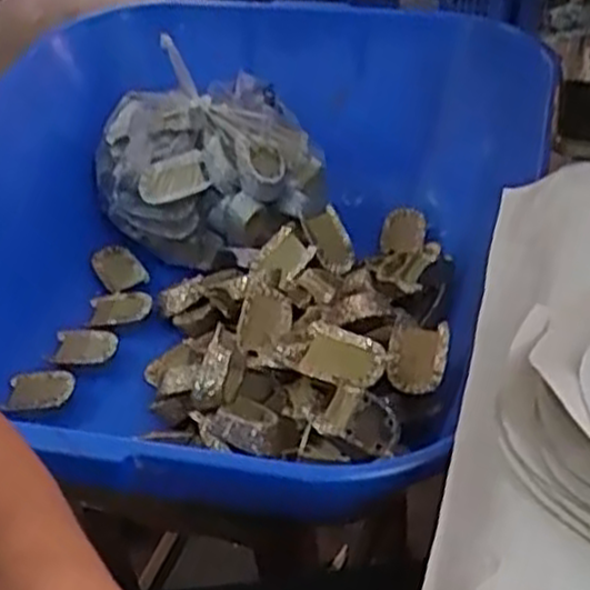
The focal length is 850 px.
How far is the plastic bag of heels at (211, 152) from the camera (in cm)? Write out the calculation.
Opposite edges: (127, 92), (318, 213)
Physical size ≈ 21.5 cm
Size in the image = √((318 − 127)² + (213 − 92)²) = 226 px
Distance from the camera = focal length × physical size / size in the image = 850 × 21.5 / 226 = 80.9 cm
